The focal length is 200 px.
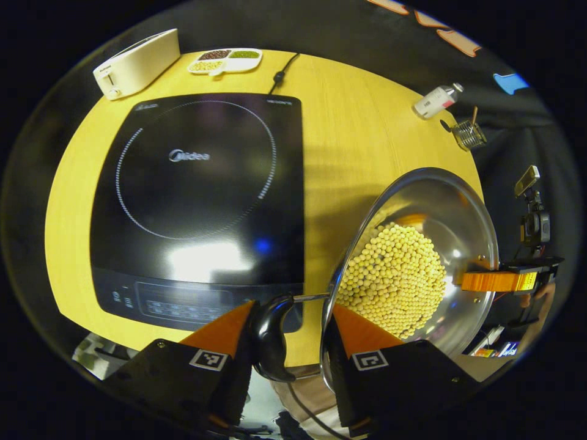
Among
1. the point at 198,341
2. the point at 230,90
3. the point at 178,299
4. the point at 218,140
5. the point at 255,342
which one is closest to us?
the point at 198,341

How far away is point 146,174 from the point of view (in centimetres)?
18.4

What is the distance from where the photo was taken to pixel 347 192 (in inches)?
10.99

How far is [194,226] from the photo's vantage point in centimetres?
19.2

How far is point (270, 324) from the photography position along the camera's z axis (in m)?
0.106

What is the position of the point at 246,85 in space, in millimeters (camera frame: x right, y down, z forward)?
(-89, -292, 280)

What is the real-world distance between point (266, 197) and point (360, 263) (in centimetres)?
13.0

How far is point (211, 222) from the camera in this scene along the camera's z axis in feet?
0.647

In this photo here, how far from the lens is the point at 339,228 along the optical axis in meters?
0.265

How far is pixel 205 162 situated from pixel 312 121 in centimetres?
19.8

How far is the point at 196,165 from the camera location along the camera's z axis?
201 mm

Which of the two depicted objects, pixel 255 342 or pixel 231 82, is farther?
pixel 231 82

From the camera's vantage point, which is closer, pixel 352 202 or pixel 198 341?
pixel 198 341

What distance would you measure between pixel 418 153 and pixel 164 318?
1.801 feet

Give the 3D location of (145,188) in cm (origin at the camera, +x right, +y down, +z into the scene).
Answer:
(-17.6, -4.4, 18.2)

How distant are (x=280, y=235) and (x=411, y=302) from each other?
18.7 centimetres

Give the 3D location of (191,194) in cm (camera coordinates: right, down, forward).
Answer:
(-11.4, -3.4, 19.6)

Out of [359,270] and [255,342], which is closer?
[255,342]

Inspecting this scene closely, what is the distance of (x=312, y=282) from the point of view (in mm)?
244

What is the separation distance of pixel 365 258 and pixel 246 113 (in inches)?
10.02

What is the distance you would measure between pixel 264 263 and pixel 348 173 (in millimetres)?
197

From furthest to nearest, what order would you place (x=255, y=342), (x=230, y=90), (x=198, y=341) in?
(x=230, y=90)
(x=255, y=342)
(x=198, y=341)

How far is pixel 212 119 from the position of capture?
0.700 feet
